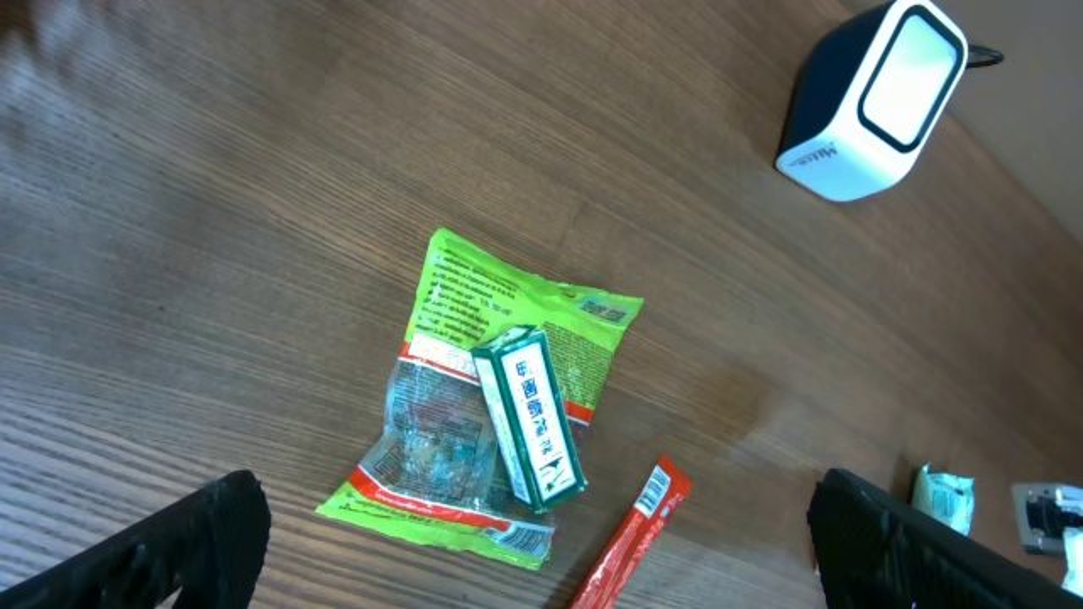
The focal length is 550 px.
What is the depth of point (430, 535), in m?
0.300
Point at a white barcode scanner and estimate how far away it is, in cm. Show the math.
Location: (882, 70)
Edges: (805, 61), (929, 128)
Apparent size = √((929 − 805)² + (128 − 61)²) = 141 px
Real size ≈ 10.2 cm
Depth = focal length × real size / apparent size = 550 × 10.2 / 141 = 39.8 cm
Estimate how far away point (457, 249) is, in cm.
29.6
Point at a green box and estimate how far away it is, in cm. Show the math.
Location: (513, 362)
Edges: (505, 333), (553, 504)
Apparent size = √((553 − 505)² + (504 − 333)²) = 178 px
Real size ≈ 9.7 cm
Depth = focal length × real size / apparent size = 550 × 9.7 / 178 = 30.0 cm
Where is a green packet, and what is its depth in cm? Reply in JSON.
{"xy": [427, 493], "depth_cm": 28.2}
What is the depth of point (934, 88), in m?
0.390
